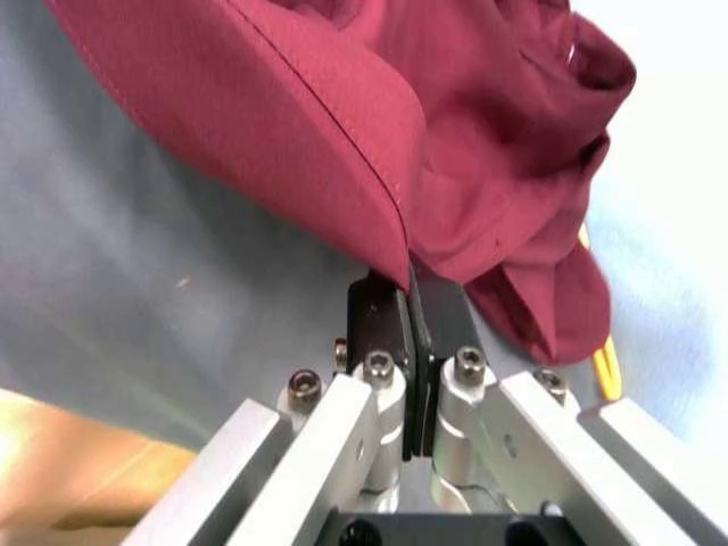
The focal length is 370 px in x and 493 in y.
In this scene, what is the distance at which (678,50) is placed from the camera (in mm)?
480

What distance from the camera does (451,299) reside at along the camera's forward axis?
0.116 meters

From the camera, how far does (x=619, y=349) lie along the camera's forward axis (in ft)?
1.415

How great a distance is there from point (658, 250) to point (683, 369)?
0.111m

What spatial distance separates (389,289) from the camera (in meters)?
0.121

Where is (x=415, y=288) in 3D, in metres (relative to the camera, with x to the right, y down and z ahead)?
(0.018, 0.003, 0.119)

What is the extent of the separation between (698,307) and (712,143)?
0.517 feet

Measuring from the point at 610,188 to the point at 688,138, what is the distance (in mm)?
89

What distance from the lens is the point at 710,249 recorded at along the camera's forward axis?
40.1cm

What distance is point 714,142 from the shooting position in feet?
1.410

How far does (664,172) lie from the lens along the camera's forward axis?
45.7 centimetres

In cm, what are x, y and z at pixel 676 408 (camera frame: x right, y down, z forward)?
(32.8, 10.5, 37.7)

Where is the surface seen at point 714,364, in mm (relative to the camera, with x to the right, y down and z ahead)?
(357, 68, 367)

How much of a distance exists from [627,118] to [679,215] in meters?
0.138

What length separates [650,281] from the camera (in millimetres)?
431

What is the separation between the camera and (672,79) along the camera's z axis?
482mm

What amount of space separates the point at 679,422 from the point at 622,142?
0.939 ft

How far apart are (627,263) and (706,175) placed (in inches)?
4.27
